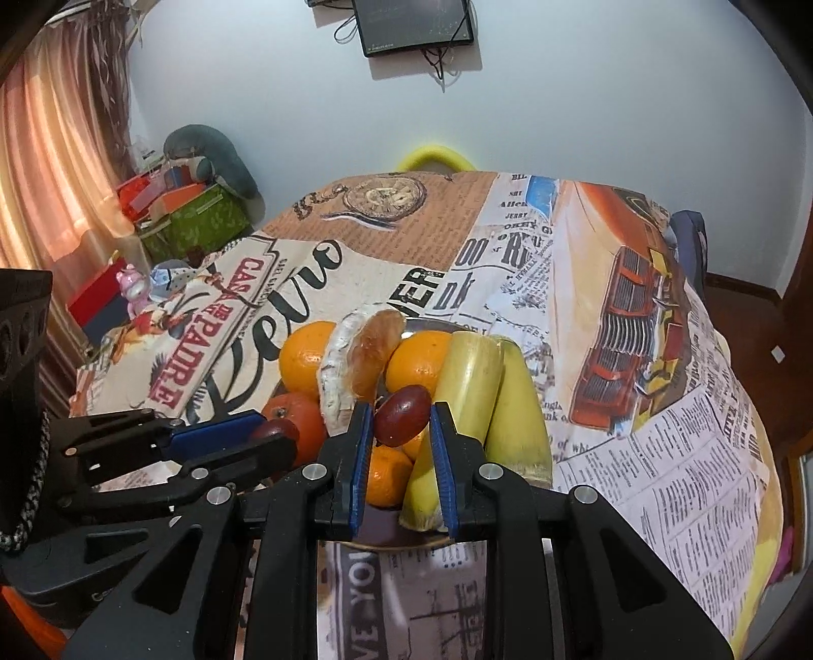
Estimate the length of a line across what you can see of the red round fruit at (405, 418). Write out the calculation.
Actual size ≈ 1.8 cm
Edge pixels: (386, 399), (419, 432)
Apparent size = sqrt((419 - 386)^2 + (432 - 399)^2) = 47 px
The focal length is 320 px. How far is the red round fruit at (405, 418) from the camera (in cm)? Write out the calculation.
Depth = focal length * actual size / apparent size = 320 * 1.8 / 47 = 12.3 cm
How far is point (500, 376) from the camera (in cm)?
16.7
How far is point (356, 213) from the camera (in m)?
0.43
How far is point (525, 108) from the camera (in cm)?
84.7
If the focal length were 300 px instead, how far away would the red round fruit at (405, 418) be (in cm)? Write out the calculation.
Depth = focal length * actual size / apparent size = 300 * 1.8 / 47 = 11.5 cm
